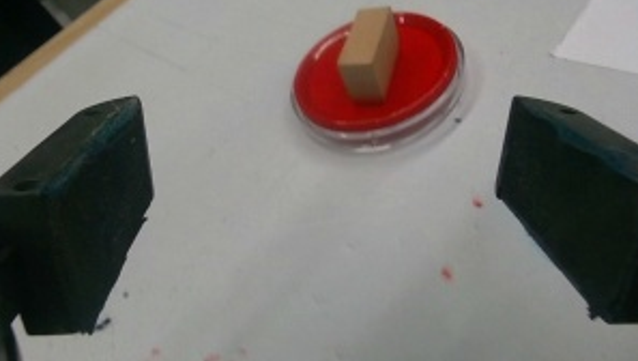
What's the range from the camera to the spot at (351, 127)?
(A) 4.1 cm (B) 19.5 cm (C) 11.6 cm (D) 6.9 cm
B
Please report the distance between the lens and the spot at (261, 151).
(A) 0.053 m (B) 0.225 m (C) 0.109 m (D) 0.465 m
B
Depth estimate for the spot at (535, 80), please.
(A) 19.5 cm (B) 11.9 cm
A
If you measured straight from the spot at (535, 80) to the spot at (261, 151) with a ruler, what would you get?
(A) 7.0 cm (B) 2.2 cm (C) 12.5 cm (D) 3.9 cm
C
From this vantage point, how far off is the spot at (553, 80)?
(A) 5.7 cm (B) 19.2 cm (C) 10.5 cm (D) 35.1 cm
B
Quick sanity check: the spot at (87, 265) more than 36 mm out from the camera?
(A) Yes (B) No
A
